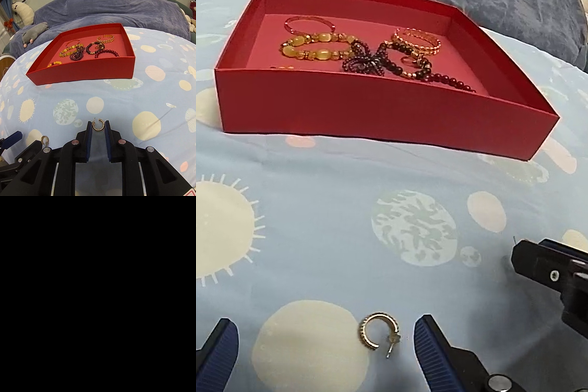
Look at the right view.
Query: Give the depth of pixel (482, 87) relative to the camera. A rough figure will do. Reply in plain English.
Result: I'd say 320 mm.
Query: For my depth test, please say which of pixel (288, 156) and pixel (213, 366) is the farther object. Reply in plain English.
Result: I'd go with pixel (288, 156).
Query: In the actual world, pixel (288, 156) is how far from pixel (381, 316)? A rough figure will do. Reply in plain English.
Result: I get 108 mm.
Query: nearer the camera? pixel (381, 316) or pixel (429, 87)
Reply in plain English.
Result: Pixel (381, 316) is nearer the lens.
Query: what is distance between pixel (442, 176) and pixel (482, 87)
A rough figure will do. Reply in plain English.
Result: That's roughly 163 mm.
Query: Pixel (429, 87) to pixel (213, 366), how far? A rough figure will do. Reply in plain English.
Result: My estimate is 179 mm.
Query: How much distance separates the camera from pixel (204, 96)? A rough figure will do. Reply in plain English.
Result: Estimated at 204 mm.
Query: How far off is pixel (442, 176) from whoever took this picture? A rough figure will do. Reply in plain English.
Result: 211 mm, roughly.
